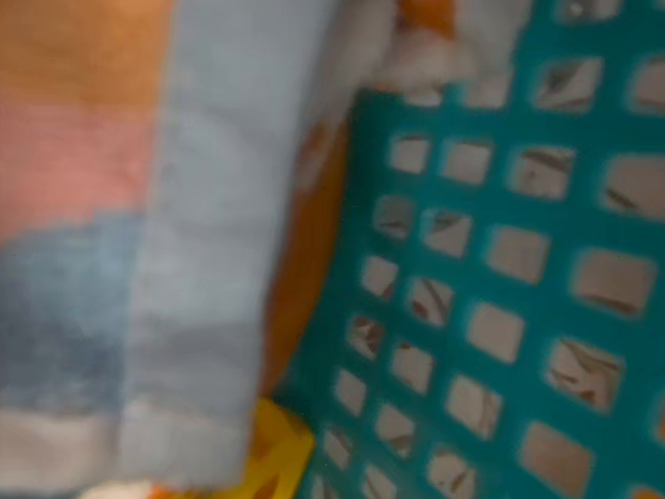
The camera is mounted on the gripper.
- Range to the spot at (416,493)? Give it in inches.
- Depth: 4.3 inches.
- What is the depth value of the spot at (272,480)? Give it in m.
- 0.127 meters or so.
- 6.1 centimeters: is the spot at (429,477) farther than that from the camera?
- yes
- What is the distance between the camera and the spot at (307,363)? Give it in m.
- Around 0.135 meters.
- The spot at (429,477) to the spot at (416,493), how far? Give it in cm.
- About 0.4 centimeters apart.
